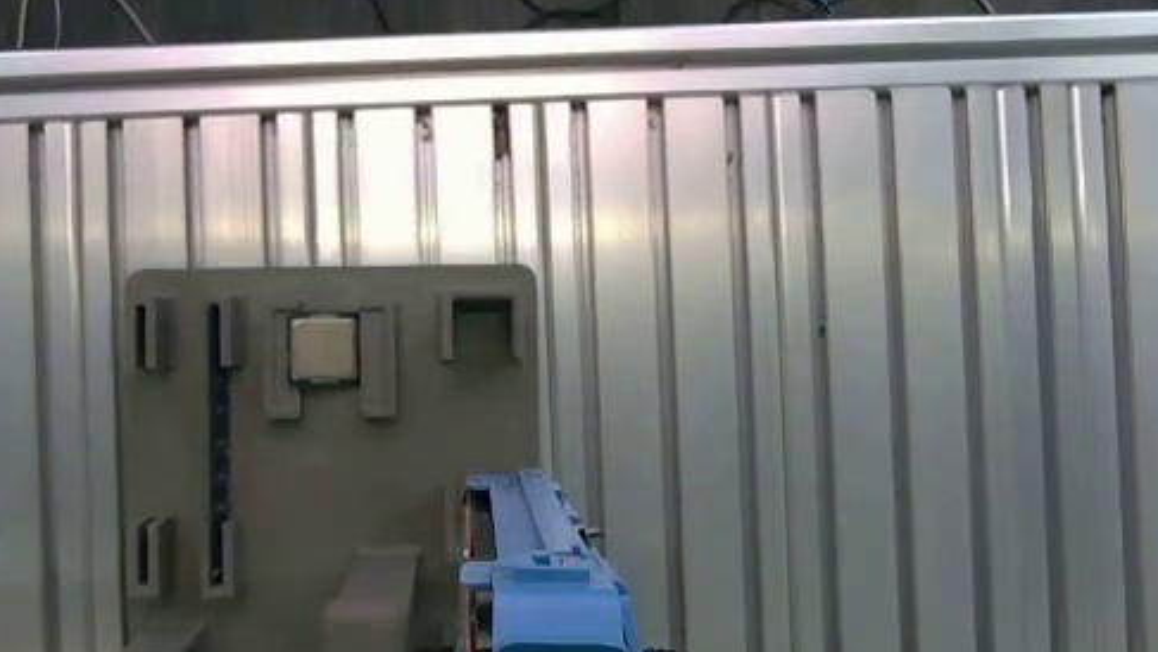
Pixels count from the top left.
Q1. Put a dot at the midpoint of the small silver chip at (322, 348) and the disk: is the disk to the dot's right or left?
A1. Right.

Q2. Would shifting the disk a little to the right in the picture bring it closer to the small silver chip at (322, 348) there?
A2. No.

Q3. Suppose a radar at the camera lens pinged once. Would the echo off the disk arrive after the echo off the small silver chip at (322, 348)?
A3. No.

